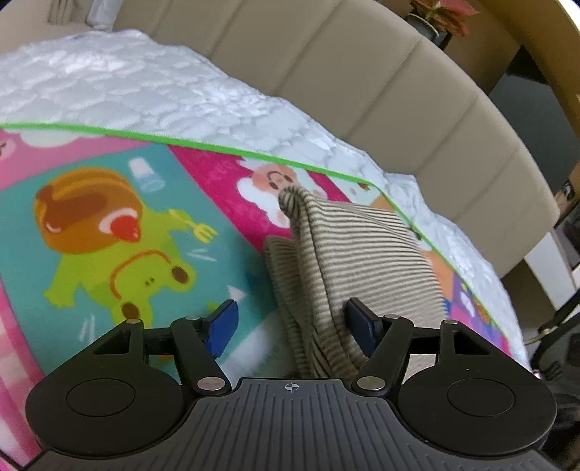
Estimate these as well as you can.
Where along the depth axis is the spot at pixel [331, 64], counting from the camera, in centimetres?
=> It's roughly 47.4 centimetres from the lens.
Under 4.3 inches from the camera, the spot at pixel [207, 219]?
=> nope
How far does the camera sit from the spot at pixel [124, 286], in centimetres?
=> 14.3 centimetres.
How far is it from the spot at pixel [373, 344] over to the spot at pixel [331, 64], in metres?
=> Around 0.550 metres, point to point.
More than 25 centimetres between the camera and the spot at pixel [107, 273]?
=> nope
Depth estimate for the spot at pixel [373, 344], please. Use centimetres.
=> That's 10.5 centimetres.
